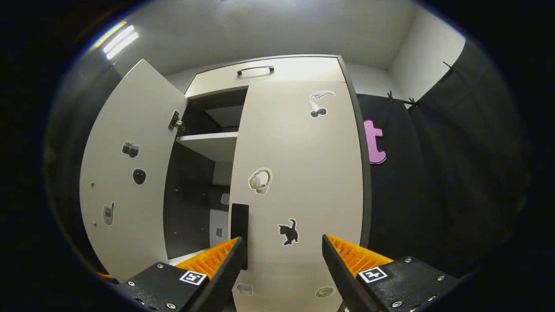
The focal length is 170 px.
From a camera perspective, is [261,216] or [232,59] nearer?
[261,216]

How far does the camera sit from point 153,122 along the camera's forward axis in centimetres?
32.5

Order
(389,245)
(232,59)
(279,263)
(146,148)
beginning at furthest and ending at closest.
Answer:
(232,59)
(389,245)
(146,148)
(279,263)

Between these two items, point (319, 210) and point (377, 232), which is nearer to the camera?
point (319, 210)

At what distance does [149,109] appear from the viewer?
0.303 metres

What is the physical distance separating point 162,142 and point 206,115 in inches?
10.12

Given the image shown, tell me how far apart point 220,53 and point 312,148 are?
2.275 metres

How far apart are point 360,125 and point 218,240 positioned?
69.5 cm

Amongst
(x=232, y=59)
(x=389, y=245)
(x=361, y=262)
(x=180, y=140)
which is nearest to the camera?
(x=361, y=262)

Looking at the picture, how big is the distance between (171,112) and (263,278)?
538 millimetres

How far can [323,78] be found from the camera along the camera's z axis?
386 mm

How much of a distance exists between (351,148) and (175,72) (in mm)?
2939

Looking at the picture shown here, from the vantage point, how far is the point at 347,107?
33.0 centimetres

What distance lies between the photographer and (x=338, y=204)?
0.855 feet

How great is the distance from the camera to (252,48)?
1.642 m

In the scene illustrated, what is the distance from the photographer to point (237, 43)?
153.5 centimetres

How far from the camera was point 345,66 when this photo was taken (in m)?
0.397

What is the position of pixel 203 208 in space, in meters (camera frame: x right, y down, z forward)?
(-0.304, 0.240, 0.570)

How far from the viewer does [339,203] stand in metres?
0.261

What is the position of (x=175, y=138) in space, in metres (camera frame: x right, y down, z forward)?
(-0.323, -0.066, 0.432)

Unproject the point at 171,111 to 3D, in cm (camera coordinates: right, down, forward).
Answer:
(-32.0, -15.6, 39.0)

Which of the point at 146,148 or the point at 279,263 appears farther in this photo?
the point at 146,148

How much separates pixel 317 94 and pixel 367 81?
1.747m
